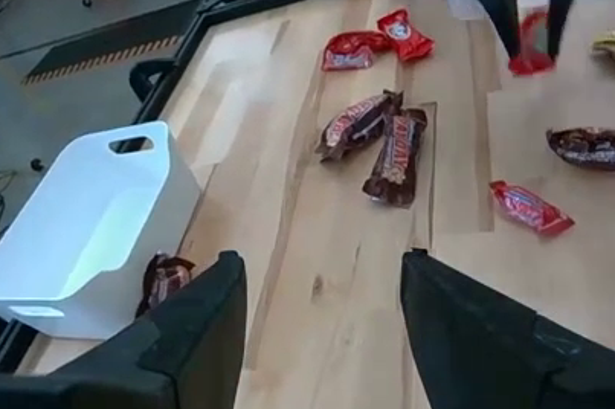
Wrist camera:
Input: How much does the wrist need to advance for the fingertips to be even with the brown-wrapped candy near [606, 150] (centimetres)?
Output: approximately 22.4 centimetres
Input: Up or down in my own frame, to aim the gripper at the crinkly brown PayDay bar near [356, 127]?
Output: down
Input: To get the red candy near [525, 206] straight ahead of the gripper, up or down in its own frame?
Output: down
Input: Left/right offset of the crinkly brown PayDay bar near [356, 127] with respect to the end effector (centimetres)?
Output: right 5.7 centimetres
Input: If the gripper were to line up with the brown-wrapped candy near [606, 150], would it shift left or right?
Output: right
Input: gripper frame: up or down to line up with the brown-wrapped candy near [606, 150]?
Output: down
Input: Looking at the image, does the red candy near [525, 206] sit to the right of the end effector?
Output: yes
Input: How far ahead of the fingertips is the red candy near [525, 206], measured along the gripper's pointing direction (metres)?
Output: approximately 0.218 metres
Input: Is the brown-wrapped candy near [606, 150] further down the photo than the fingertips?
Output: no
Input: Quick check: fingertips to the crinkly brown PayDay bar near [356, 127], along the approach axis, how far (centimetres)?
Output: approximately 34.4 centimetres
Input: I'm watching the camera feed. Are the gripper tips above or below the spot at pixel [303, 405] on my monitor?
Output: above
